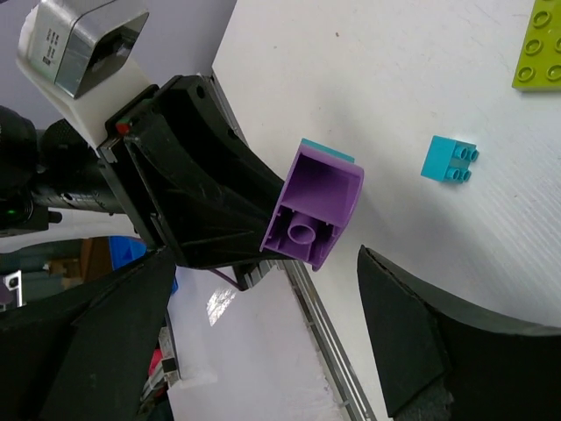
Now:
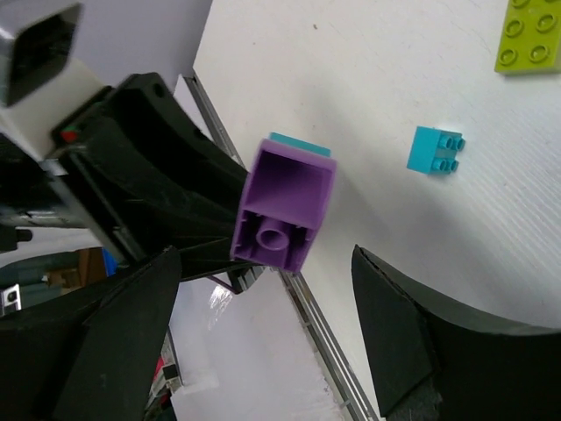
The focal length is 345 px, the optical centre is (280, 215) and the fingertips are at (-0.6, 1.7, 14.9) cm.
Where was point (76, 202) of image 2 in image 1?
[121, 188]
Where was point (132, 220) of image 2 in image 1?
[168, 209]
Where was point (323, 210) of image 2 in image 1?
[350, 210]
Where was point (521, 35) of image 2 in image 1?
[539, 54]
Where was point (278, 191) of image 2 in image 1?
[307, 191]
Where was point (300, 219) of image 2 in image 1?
[328, 217]
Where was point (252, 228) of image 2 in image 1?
[283, 223]
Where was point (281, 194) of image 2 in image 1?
[311, 194]
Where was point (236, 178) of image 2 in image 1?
[262, 177]
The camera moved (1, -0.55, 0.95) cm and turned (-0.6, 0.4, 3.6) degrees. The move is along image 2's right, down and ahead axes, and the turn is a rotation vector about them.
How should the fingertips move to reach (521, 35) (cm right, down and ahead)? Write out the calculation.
Match in image 1: (539, 54)
Lens distortion: small
Without the rotation = (539, 54) rotated by (0.6, -0.4, -3.6) degrees = (526, 35)
Disparity in x = 526 - 521 = 5 px, too small to triangulate
Depth by eye ≈ 20.3 cm
Right of the camera ≈ 14.4 cm
Down from the camera ≈ -10.8 cm
Offset = (right, down, depth) - fingertips = (14.4, -10.8, 20.3) - (-0.6, 1.7, 14.9) = (15.0, -12.5, 5.4) cm
Between the fingers? no
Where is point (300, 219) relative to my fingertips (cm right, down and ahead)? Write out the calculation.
Match in image 1: (328, 217)
Lens distortion: small
Without the rotation = (328, 217) rotated by (0.6, -0.4, -3.6) degrees = (325, 210)
Disparity in x = 325 - 300 = 25 px
Pixels from centre = 325 - 280 = 45 px
Depth = (focal length × move right - pixels from centre × move ahead) / disparity = (345 × 1 - 45 × 0.95) / 25 = (345 - 42.75) / 25 = 302.25 / 25 = 12.1 cm
Right of the camera = (x - centre x) × depth / focal length = (300 - 280) × 12.1 / 345 = 0.7 cm
Down from the camera = (y - centre y) × depth / focal length = (219 - 215) × 12.1 / 345 = 0.1 cm
Offset = (right, down, depth) - fingertips = (0.7, 0.1, 12.1) - (-0.6, 1.7, 14.9) = (1.3, -1.6, -2.8) cm
Between the fingers? no
